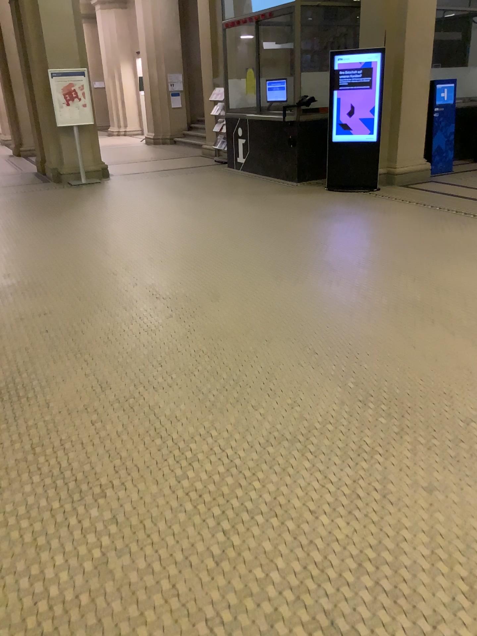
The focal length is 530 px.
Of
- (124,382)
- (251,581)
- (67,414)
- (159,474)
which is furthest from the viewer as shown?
(124,382)

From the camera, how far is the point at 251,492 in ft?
6.63

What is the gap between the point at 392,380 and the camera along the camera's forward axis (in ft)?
8.96

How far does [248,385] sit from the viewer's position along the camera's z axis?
109 inches

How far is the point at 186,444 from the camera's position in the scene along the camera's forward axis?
91.3 inches

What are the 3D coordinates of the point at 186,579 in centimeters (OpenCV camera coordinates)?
(-16, 85, 167)

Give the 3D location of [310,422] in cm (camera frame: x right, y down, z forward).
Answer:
(34, 51, 242)

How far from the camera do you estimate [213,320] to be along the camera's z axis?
353 cm

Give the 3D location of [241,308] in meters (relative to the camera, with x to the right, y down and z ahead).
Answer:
(0.02, -0.02, 3.69)

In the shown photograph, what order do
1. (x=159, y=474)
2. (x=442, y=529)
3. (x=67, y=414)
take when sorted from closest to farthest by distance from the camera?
(x=442, y=529) → (x=159, y=474) → (x=67, y=414)

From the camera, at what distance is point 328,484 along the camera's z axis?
204 centimetres

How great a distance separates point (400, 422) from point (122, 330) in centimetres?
187

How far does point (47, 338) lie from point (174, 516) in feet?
6.16

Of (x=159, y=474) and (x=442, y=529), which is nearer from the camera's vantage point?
(x=442, y=529)

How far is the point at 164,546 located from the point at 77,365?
1.50m

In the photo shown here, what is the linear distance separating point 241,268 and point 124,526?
2.87 m

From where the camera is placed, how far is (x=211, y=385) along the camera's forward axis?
2.78m

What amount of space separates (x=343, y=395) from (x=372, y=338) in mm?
684

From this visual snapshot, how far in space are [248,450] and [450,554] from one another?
2.84ft

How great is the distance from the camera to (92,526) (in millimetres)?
1895

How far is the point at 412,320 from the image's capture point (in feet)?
11.1

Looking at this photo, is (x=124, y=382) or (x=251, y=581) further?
(x=124, y=382)

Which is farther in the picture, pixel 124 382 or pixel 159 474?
pixel 124 382
